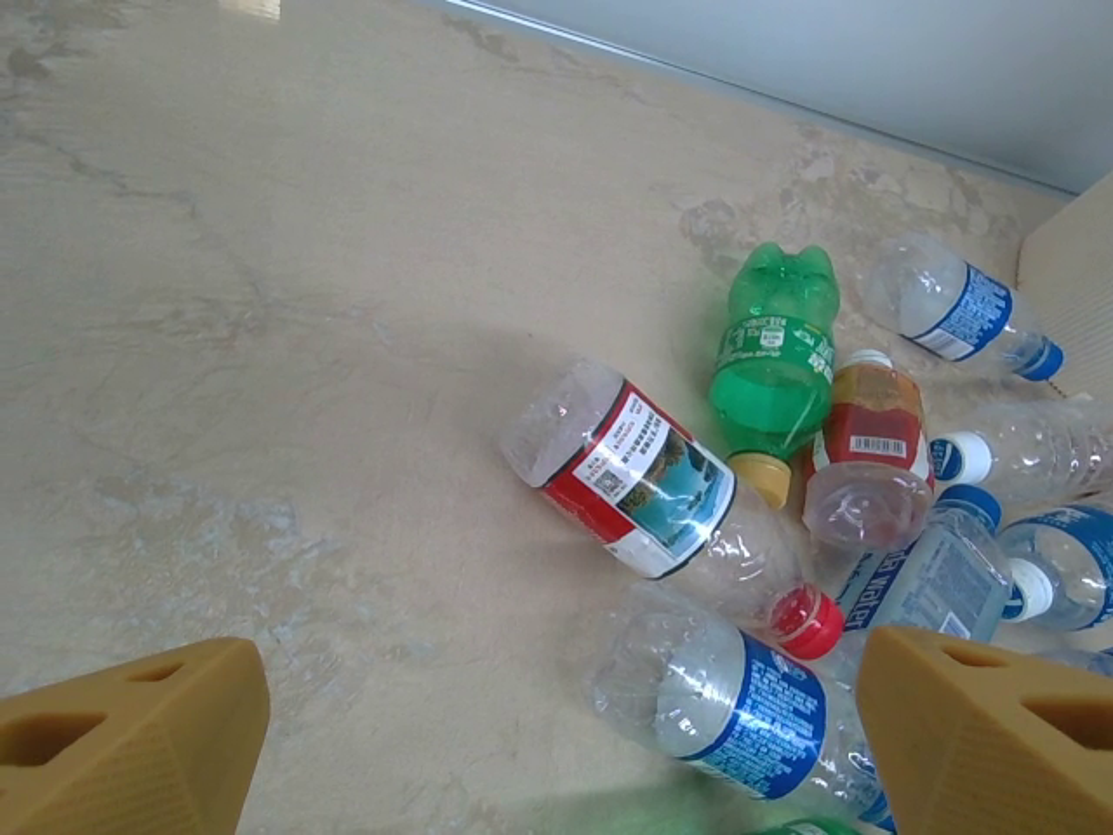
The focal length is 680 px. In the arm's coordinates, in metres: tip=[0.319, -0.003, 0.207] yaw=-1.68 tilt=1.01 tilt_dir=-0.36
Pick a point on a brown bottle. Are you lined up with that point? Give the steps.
Brown bottle: at (870, 453)
Going straight down, the gripper lands at: (366, 738)
Gap right in the image ≈ 0.214 m
Gap up in the image ≈ 0.126 m
Image right, in the arm's axes = (cos(yaw), sin(yaw)) = (cos(-1.68), sin(-1.68)) = (-0.109, -0.994)
Image up, in the arm's axes = (-sin(yaw), cos(yaw)) = (0.994, -0.109)
Move = gap right · image right + gap up · image up = 0.214 · (-0.109, -0.994) + 0.126 · (0.994, -0.109) = (0.102, -0.226) m
New position = tip + move = (0.319, -0.003) + (0.102, -0.226) = (0.421, -0.229) m
Distance to move = √(0.102² + (-0.226)²) = 0.248 m
Lined up (within 0.02 m)? 0.248 ≥ 0.02, so no
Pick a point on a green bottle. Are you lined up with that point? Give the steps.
Green bottle: at (774, 340)
Going straight down, the gripper lands at: (366, 738)
Gap right in the image ≈ 0.171 m
Gap up in the image ≈ 0.184 m
Image right, in the arm's axes = (cos(yaw), sin(yaw)) = (cos(-1.68), sin(-1.68)) = (-0.109, -0.994)
Image up, in the arm's axes = (-sin(yaw), cos(yaw)) = (0.994, -0.109)
Move = gap right · image right + gap up · image up = 0.171 · (-0.109, -0.994) + 0.184 · (0.994, -0.109) = (0.164, -0.190) m
New position = tip + move = (0.319, -0.003) + (0.164, -0.190) = (0.483, -0.193) m
Distance to move = √(0.164² + (-0.190)²) = 0.251 m
Lined up (within 0.02 m)? 0.251 ≥ 0.02, so no
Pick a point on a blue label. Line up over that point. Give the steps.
Blue label: at (739, 705)
Going straight down, the gripper lands at: (366, 738)
Gap right in the image ≈ 0.128 m
Gap up in the image ≈ 0.011 m
Image right, in the arm's axes = (cos(yaw), sin(yaw)) = (cos(-1.68), sin(-1.68)) = (-0.109, -0.994)
Image up, in the arm's axes = (-sin(yaw), cos(yaw)) = (0.994, -0.109)
Move = gap right · image right + gap up · image up = 0.128 · (-0.109, -0.994) + 0.011 · (0.994, -0.109) = (-0.003, -0.128) m
New position = tip + move = (0.319, -0.003) + (-0.003, -0.128) = (0.316, -0.131) m
Distance to move = √((-0.003)² + (-0.128)²) = 0.128 m
Lined up to begin with (within 0.02 m)? 0.128 ≥ 0.02, so no
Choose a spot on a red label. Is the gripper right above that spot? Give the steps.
Red label: at (644, 479)
Going straight down, the gripper lands at: (366, 738)
Gap right in the image ≈ 0.087 m
Gap up in the image ≈ 0.092 m
Image right, in the arm's axes = (cos(yaw), sin(yaw)) = (cos(-1.68), sin(-1.68)) = (-0.109, -0.994)
Image up, in the arm's axes = (-sin(yaw), cos(yaw)) = (0.994, -0.109)
Move = gap right · image right + gap up · image up = 0.087 · (-0.109, -0.994) + 0.092 · (0.994, -0.109) = (0.082, -0.097) m
New position = tip + move = (0.319, -0.003) + (0.082, -0.097) = (0.401, -0.100) m
Distance to move = √(0.082² + (-0.097)²) = 0.127 m
Lined up (within 0.02 m)? 0.127 ≥ 0.02, so no
